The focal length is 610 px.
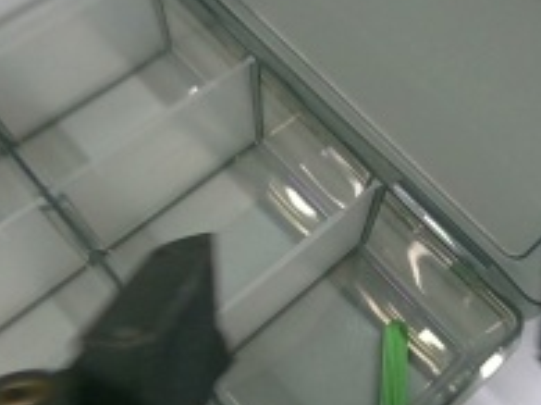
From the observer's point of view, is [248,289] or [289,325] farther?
[289,325]

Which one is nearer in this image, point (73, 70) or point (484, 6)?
point (73, 70)

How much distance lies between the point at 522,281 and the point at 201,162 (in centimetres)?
9.9

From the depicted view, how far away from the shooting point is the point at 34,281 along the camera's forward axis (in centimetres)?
16.9

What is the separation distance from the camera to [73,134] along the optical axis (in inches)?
8.00

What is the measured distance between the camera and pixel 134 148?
0.157 meters

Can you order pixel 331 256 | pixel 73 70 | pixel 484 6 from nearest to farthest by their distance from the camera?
1. pixel 331 256
2. pixel 73 70
3. pixel 484 6

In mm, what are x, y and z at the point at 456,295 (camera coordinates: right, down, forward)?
(56, 28, 175)

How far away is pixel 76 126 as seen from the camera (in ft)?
0.670

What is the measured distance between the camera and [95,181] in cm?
15.6

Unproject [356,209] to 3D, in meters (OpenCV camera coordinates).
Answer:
(0.022, 0.002, 0.148)

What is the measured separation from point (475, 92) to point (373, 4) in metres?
0.050

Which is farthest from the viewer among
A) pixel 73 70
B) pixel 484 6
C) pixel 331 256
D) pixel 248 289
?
pixel 484 6

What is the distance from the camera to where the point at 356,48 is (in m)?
0.208

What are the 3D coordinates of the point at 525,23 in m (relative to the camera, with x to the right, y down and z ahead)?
(0.093, -0.065, 0.216)

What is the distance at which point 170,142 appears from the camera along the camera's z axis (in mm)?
166

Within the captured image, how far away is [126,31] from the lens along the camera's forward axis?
198 millimetres

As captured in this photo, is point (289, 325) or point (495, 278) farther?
point (289, 325)

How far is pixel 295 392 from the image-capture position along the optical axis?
0.164 metres

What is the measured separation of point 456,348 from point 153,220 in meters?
0.098

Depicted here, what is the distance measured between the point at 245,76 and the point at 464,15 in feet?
0.325

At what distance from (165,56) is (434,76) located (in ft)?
0.304
